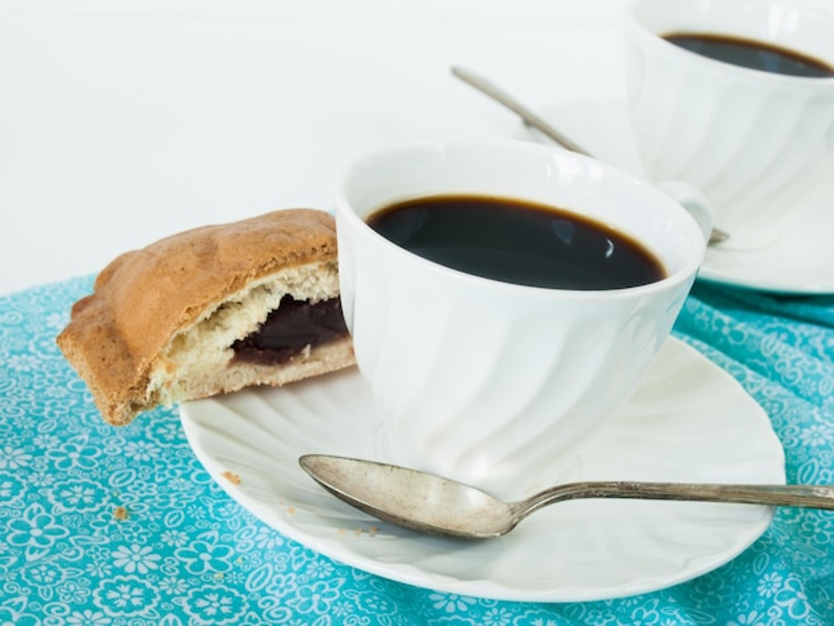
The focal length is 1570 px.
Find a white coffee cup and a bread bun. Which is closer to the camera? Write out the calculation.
White coffee cup: pixel (496, 332), depth ≈ 34.3 cm
Bread bun: pixel (204, 313), depth ≈ 38.9 cm
Compare the depths: 34.3 < 38.9
Closer: white coffee cup
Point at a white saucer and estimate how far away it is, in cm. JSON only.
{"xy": [553, 537], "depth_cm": 36.4}
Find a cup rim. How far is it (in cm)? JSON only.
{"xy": [498, 284], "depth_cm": 33.6}
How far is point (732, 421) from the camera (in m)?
0.41
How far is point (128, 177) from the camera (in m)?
0.54
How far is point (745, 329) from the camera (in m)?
0.48
